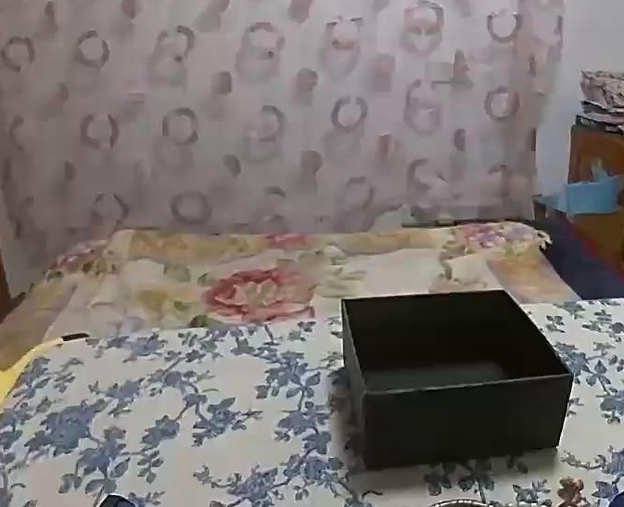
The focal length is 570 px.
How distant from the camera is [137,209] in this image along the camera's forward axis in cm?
221.9

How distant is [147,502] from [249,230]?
6.612ft

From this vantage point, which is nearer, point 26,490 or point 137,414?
point 26,490

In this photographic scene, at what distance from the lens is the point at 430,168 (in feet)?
7.470

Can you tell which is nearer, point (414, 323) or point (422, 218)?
point (414, 323)

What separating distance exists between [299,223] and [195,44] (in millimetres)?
832

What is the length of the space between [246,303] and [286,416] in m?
0.855

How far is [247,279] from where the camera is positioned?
1.358 m

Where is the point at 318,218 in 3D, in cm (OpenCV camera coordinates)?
(2.5, -14.3, 231.2)

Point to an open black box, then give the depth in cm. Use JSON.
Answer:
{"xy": [454, 387], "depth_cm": 30.3}

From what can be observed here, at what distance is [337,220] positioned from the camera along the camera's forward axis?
2.324 meters

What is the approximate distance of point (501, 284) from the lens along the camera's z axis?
1263 millimetres

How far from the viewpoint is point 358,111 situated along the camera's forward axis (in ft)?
7.185

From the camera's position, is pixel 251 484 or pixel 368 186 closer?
pixel 251 484

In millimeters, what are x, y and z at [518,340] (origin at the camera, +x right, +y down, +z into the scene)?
(149, 61, 390)

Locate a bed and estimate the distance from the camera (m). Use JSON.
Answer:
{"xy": [319, 272], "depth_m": 1.363}

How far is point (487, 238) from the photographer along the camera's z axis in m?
1.524

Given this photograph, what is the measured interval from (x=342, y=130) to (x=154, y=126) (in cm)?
73.0

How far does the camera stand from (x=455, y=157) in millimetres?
2264
